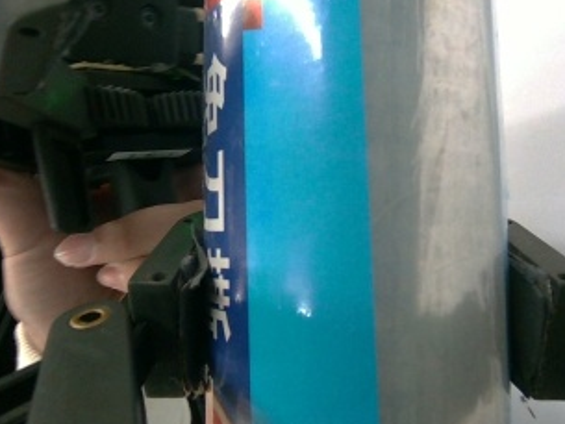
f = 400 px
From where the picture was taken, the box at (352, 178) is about 2.4 in away.
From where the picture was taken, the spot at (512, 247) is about 3.0 in away.
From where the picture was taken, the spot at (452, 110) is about 2.5 in away.
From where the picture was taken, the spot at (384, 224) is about 2.4 in away.
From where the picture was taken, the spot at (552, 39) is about 8.7 in away.
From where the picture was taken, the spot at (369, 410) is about 2.4 in away.
